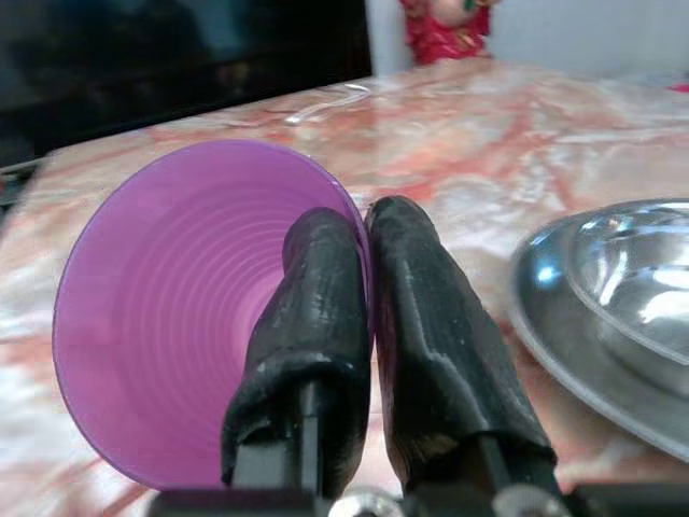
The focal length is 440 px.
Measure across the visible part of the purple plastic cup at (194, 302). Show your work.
Actual size: about 7.9 cm
Edge pixels: (86, 436), (310, 161)
Size in pixels = sqrt((310 - 86)^2 + (436 - 161)^2) = 355 px
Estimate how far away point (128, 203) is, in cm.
11.7
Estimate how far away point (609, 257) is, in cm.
24.6
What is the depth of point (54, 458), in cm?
22.2
